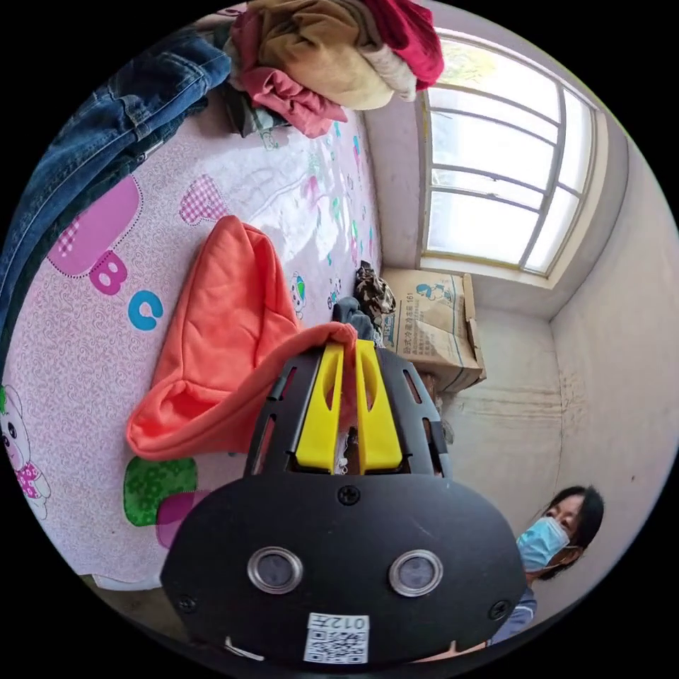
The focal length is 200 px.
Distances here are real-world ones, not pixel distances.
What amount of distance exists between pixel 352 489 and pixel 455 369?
1877mm

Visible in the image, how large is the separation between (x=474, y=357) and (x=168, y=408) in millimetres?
2078

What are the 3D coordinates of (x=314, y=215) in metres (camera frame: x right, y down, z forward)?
(-0.087, -0.424, 0.567)

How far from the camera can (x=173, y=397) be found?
0.187 metres

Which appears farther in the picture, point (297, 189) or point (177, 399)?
point (297, 189)

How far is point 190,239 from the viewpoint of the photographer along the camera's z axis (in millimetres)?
214

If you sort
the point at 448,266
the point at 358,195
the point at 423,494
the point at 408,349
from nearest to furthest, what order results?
1. the point at 423,494
2. the point at 358,195
3. the point at 408,349
4. the point at 448,266

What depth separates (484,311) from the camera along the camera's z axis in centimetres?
262.7

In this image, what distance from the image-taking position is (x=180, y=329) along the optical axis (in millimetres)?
196

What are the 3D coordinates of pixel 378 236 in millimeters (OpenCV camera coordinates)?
(396, -1161, 1924)

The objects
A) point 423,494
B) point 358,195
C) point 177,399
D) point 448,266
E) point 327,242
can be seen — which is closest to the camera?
point 423,494

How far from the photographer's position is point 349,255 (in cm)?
100.6

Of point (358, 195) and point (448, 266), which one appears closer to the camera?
point (358, 195)

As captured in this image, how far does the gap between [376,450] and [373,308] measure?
1.160 metres

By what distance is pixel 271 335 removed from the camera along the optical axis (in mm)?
346

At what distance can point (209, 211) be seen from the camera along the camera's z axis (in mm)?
230

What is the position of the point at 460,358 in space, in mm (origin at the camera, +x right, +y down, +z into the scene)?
(1094, 125, 1634)

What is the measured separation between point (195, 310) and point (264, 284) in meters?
0.142

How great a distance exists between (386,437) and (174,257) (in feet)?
1.031

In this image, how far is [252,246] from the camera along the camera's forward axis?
0.918 feet

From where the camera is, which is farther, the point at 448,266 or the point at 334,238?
the point at 448,266

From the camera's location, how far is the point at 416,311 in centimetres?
188.8

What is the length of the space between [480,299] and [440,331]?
1437 mm
